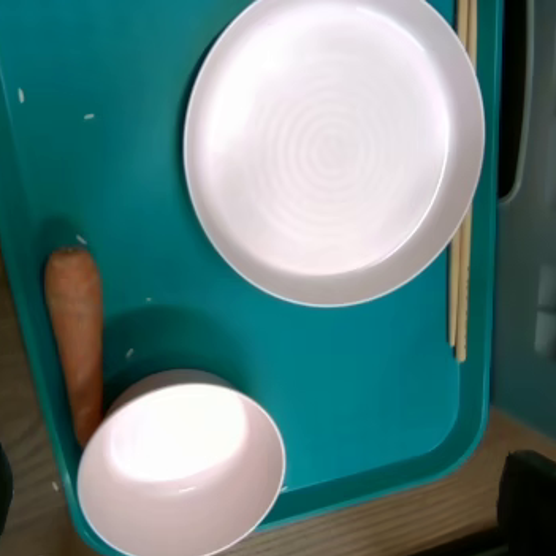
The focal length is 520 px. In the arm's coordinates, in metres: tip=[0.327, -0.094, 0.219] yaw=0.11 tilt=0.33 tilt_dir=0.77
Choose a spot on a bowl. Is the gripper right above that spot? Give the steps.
Bowl: pixel (182, 466)
Going straight down, the gripper lands at: (156, 249)
Gap right in the image ≈ 0.011 m
Gap up in the image ≈ -0.143 m
Image right, in the arm's axes = (cos(yaw), sin(yaw)) = (cos(0.11), sin(0.11)) = (0.994, 0.110)
Image up, in the arm's axes = (-sin(yaw), cos(yaw)) = (-0.110, 0.994)
Move = gap right × image right + gap up × image up = 0.011 × (0.994, 0.110) + (-0.143) × (-0.110, 0.994) = (0.027, -0.141) m
Goal = tip + move = (0.327, -0.094) + (0.027, -0.141) = (0.354, -0.235) m
Length of the move = √(0.027² + (-0.141)²) = 0.144 m
Lined up (within 0.02 m)? 0.144 ≥ 0.02, so no
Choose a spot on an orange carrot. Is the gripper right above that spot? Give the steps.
Orange carrot: pixel (70, 274)
Going straight down, the gripper lands at: (156, 249)
Gap right in the image ≈ -0.046 m
Gap up in the image ≈ -0.007 m
Image right, in the arm's axes = (cos(yaw), sin(yaw)) = (cos(0.11), sin(0.11)) = (0.994, 0.110)
Image up, in the arm's axes = (-sin(yaw), cos(yaw)) = (-0.110, 0.994)
Move = gap right × image right + gap up × image up = -0.046 × (0.994, 0.110) + (-0.007) × (-0.110, 0.994) = (-0.045, -0.012) m
Goal = tip + move = (0.327, -0.094) + (-0.045, -0.012) = (0.282, -0.106) m
Length of the move = √((-0.045)² + (-0.012)²) = 0.047 m
Lined up (within 0.02 m)? 0.047 ≥ 0.02, so no
